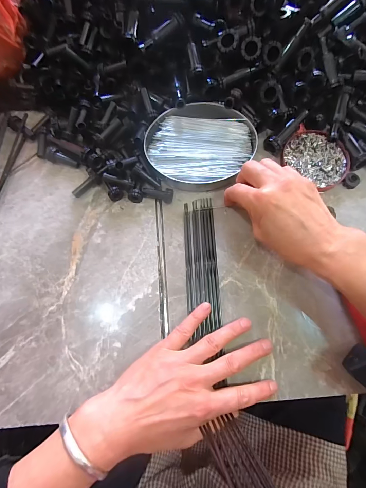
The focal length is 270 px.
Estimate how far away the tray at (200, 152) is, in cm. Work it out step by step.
Opposite edges: (143, 146), (257, 146)
Actual size ~ 14.3 cm
Size in pixels = 257 - 143 = 114 px
Distance from the camera = focal length * actual size / size in pixels = 270 * 14.3 / 114 = 33.9 cm
